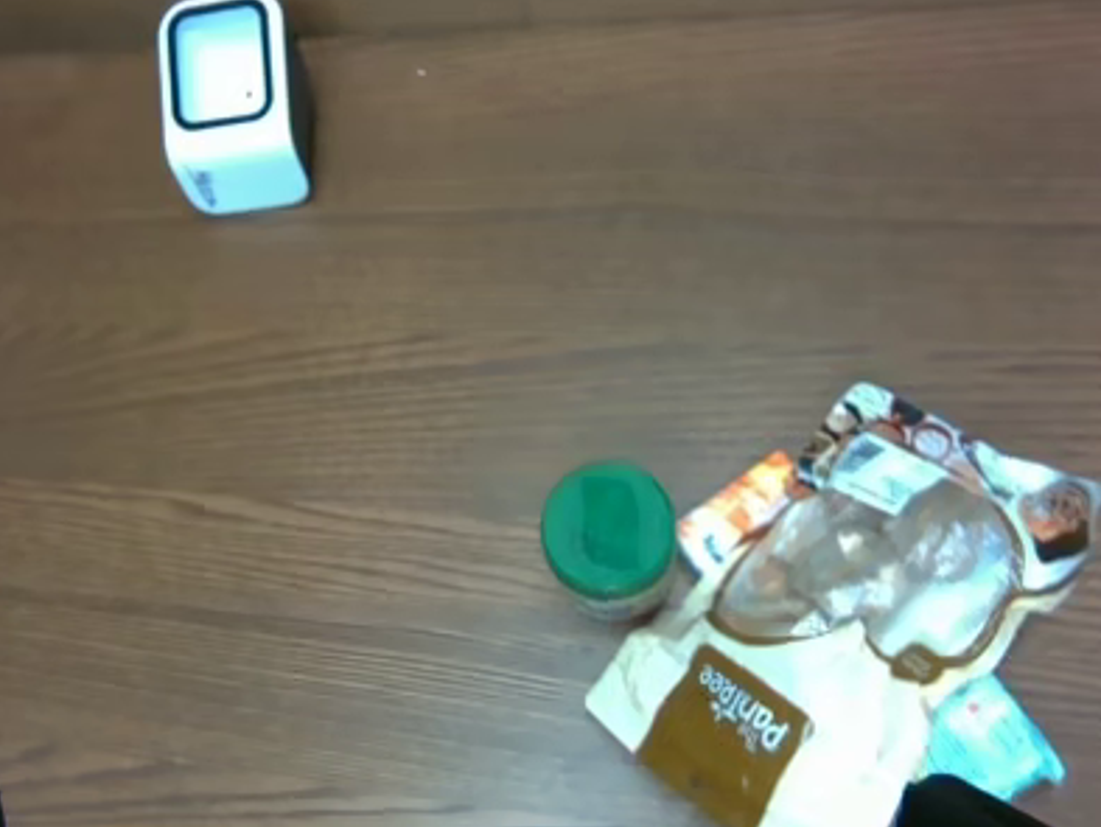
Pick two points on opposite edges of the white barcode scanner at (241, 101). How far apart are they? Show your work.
Actual size: about 9.8 cm
Edges: (164, 106), (310, 97)
Size in pixels = sqrt((310 - 164)^2 + (106 - 97)^2) = 146 px
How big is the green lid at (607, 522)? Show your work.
Actual size: about 6.6 cm
Edges: (607, 463), (607, 598)
Size in pixels = 598 - 463 = 135 px
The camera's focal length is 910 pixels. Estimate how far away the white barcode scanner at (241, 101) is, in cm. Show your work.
Distance = focal length * actual size / size in pixels = 910 * 9.8 / 146 = 61.1 cm
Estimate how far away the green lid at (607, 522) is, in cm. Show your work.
Distance = focal length * actual size / size in pixels = 910 * 6.6 / 135 = 44.5 cm
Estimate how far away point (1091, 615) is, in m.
0.458
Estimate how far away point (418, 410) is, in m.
0.575
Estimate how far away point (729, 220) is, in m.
0.578
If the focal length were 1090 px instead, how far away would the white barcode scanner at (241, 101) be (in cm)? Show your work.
Distance = focal length * actual size / size in pixels = 1090 * 9.8 / 146 = 73.2 cm
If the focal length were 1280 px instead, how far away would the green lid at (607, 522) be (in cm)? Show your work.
Distance = focal length * actual size / size in pixels = 1280 * 6.6 / 135 = 62.6 cm
